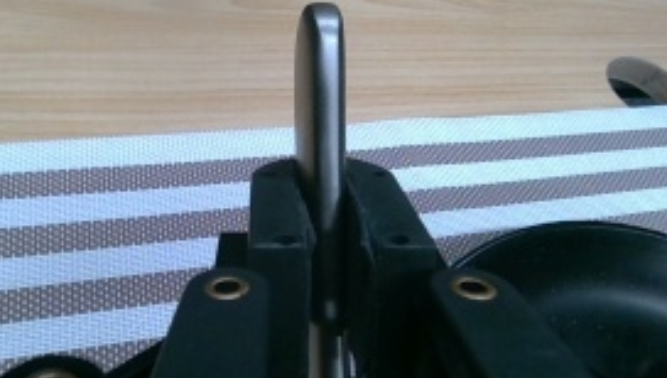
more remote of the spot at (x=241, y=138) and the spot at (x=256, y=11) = The spot at (x=256, y=11)
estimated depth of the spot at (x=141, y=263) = 17.8cm
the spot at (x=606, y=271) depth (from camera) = 20.7cm
